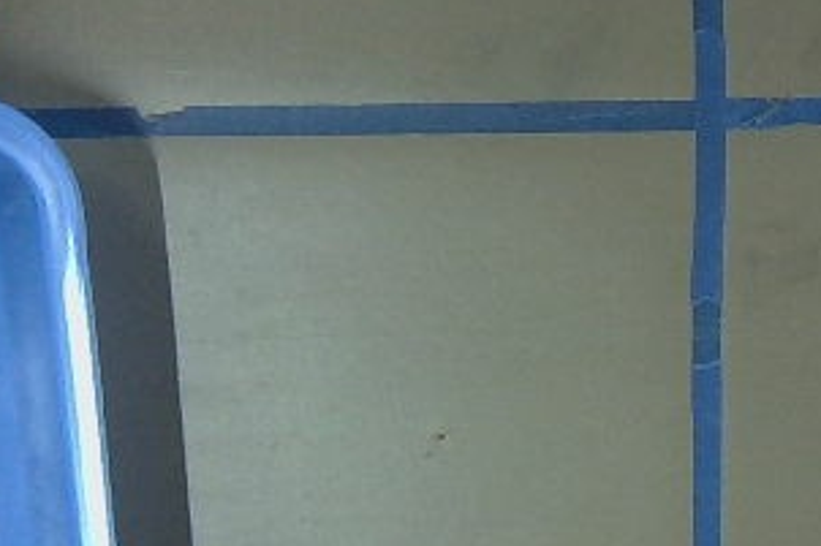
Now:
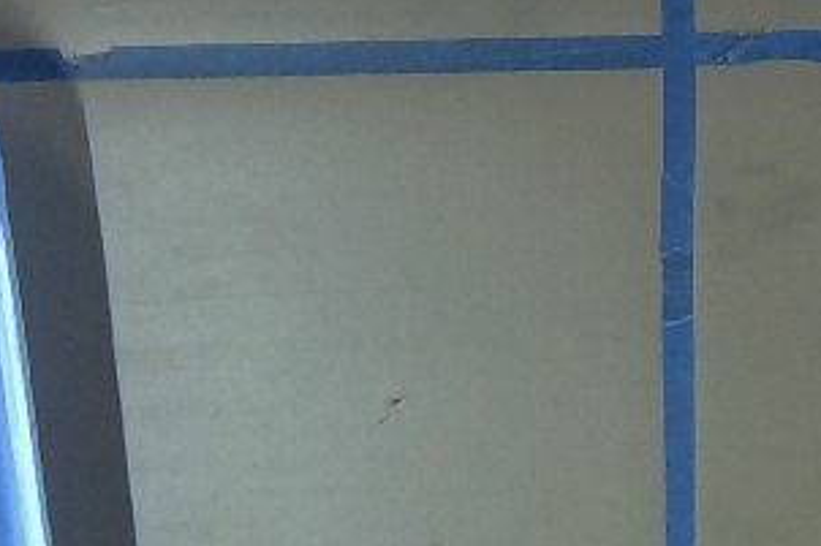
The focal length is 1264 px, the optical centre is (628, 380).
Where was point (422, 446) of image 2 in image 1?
[465, 480]
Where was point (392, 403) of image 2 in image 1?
[438, 438]
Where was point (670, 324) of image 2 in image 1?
[699, 368]
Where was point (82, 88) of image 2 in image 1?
[156, 143]
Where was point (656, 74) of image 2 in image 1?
[689, 136]
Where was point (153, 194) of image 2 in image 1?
[220, 242]
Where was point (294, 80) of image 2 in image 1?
[353, 138]
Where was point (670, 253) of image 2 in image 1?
[699, 302]
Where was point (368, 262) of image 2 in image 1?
[418, 307]
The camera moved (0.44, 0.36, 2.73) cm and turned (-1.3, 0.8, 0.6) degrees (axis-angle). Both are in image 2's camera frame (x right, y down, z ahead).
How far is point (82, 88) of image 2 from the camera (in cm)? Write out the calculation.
Same point in image 1: (156, 143)
Lens distortion: small
With the camera's turn undone = (156, 143) rotated by (1.3, -0.8, -0.6) degrees = (131, 117)
Parallax in x = 131 − 82 = 49 px
Pixels from centre = 131 − 628 = -497 px
Depth = (focal length × move right − pixels from centre × move ahead) ÷ parallax = (1264 × 0.44 − (-497) × 2.73) ÷ 49 = (556.16 − (-1356.81)) ÷ 49 = 1912.97 ÷ 49 = 39.0 cm
